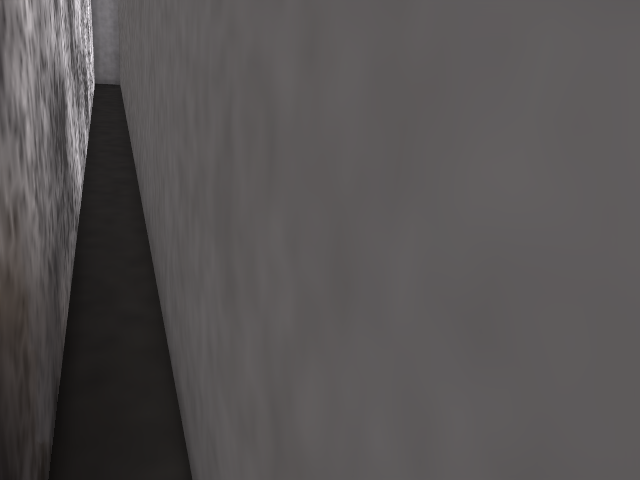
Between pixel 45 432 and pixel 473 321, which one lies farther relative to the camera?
pixel 45 432

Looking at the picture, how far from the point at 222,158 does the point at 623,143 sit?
33.1 cm

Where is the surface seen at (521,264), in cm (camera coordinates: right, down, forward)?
(3.9, 0.5, 10.8)

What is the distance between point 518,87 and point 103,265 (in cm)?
112.2

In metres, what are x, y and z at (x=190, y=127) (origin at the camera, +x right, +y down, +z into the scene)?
(-0.125, -0.109, 0.543)

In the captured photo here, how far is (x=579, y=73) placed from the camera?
93 millimetres

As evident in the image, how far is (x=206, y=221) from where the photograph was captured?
47.1 cm

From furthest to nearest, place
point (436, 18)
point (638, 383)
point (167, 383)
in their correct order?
point (167, 383) → point (436, 18) → point (638, 383)

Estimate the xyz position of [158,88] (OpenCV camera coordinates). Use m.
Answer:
(-0.250, -0.235, 0.871)

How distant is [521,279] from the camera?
0.355ft

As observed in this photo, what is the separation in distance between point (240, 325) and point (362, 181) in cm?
20.5

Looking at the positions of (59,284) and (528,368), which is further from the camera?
(59,284)

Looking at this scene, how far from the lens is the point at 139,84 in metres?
1.39

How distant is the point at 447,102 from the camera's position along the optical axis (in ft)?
0.42

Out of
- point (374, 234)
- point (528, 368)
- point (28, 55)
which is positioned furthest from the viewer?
point (28, 55)

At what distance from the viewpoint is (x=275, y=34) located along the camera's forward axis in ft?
0.85

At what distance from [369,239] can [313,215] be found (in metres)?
0.05

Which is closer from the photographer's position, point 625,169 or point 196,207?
point 625,169

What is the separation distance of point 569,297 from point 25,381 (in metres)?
0.51

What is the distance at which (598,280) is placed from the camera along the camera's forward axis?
0.09 meters

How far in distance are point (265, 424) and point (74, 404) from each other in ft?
1.74

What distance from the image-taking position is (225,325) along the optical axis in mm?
406

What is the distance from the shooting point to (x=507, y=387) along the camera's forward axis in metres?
0.11
